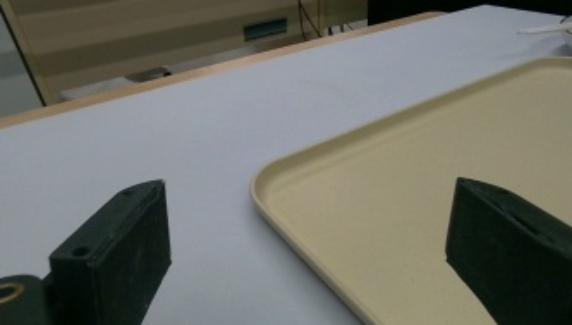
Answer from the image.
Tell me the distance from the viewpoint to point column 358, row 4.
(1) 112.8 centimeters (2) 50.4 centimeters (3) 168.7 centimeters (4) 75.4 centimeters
3
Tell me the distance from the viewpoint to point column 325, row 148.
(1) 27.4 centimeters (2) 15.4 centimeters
1
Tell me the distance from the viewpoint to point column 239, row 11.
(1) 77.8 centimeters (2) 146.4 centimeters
2
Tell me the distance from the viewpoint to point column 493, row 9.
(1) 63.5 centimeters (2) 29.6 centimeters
1
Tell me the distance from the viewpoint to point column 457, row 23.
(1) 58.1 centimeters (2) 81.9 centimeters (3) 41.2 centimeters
1
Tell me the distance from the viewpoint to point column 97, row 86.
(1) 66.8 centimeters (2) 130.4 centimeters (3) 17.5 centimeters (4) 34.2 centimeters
2
